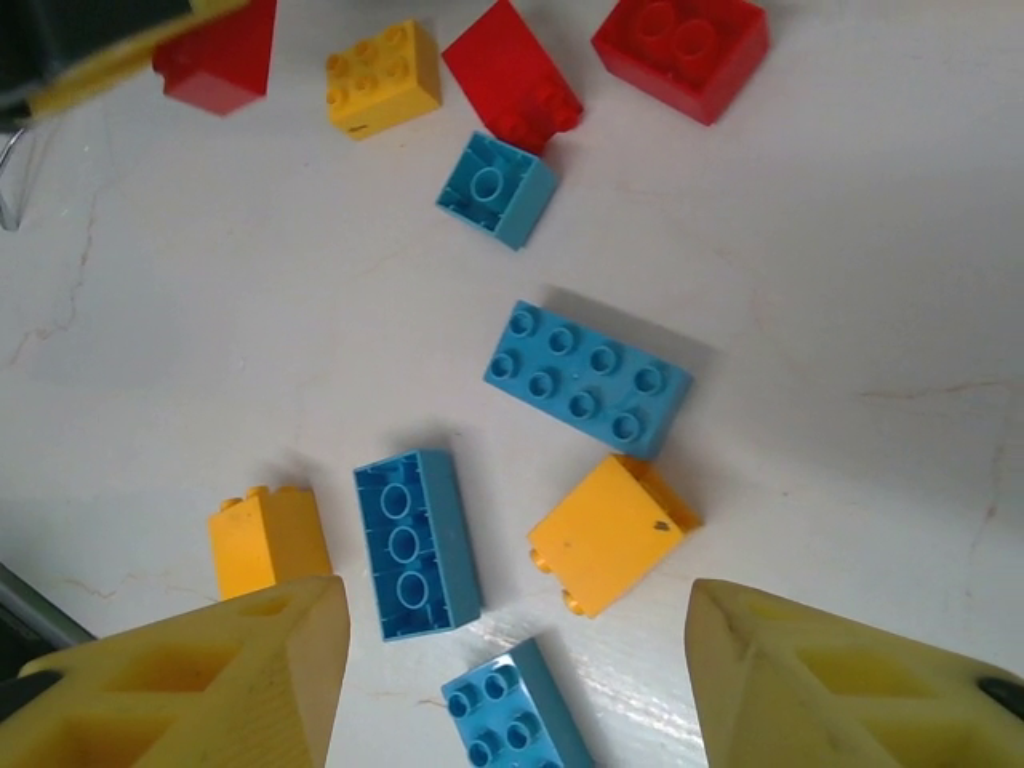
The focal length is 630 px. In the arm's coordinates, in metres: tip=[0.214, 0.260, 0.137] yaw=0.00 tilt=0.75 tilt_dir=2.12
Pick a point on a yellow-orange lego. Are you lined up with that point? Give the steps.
Yellow-orange lego: pixel (613, 528)
Spot straight below the gripper: (662, 551)
Gap right in the image ≈ -0.014 m
Gap up in the image ≈ 0.006 m
Image right, in the arm's axes = (cos(yaw), sin(yaw)) = (cos(0.00), sin(0.00)) = (1.000, 0.000)
Image up, in the arm's axes = (-sin(yaw), cos(yaw)) = (0.000, 1.000)
Move = gap right × image right + gap up × image up = -0.014 × (1.000, 0.000) + 0.006 × (0.000, 1.000) = (-0.014, 0.006) m
New position = tip + move = (0.214, 0.260) + (-0.014, 0.006) = (0.200, 0.266) m
Length of the move = √((-0.014)² + 0.006²) = 0.015 m
Lined up (within 0.02 m)? 0.015 < 0.02, so yes
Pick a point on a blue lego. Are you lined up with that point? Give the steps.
Blue lego: pixel (418, 540)
Spot straight below the gripper: (662, 551)
Gap right in the image ≈ -0.089 m
Gap up in the image ≈ -0.001 m
Image right, in the arm's axes = (cos(yaw), sin(yaw)) = (cos(0.00), sin(0.00)) = (1.000, 0.000)
Image up, in the arm's axes = (-sin(yaw), cos(yaw)) = (0.000, 1.000)
Move = gap right × image right + gap up × image up = -0.089 × (1.000, 0.000) + (-0.001) × (0.000, 1.000) = (-0.089, -0.001) m
New position = tip + move = (0.214, 0.260) + (-0.089, -0.001) = (0.125, 0.259) m
Length of the move = √((-0.089)² + (-0.001)²) = 0.089 m
Lined up (within 0.02 m)? 0.089 ≥ 0.02, so no
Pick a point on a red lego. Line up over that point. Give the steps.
Red lego: pixel (509, 79)
Spot straight below the gripper: (662, 551)
Gap right in the image ≈ -0.047 m
Gap up in the image ≈ 0.159 m
Image right, in the arm's axes = (cos(yaw), sin(yaw)) = (cos(0.00), sin(0.00)) = (1.000, 0.000)
Image up, in the arm's axes = (-sin(yaw), cos(yaw)) = (0.000, 1.000)
Move = gap right × image right + gap up × image up = -0.047 × (1.000, 0.000) + 0.159 × (0.000, 1.000) = (-0.047, 0.159) m
New position = tip + move = (0.214, 0.260) + (-0.047, 0.159) = (0.167, 0.419) m
Length of the move = √((-0.047)² + 0.159²) = 0.166 m
Lined up already (within 0.02 m)? 0.166 ≥ 0.02, so no
